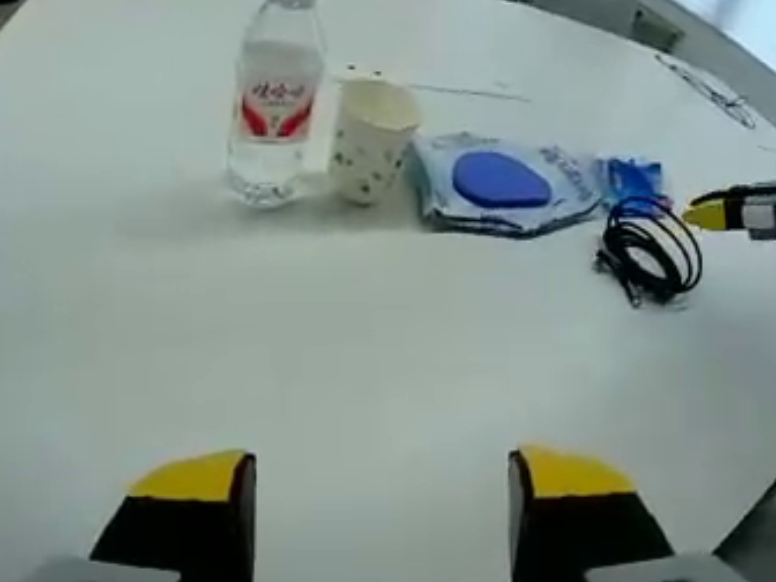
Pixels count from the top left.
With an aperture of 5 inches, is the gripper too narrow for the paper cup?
Nope.
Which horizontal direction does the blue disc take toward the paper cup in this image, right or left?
Left.
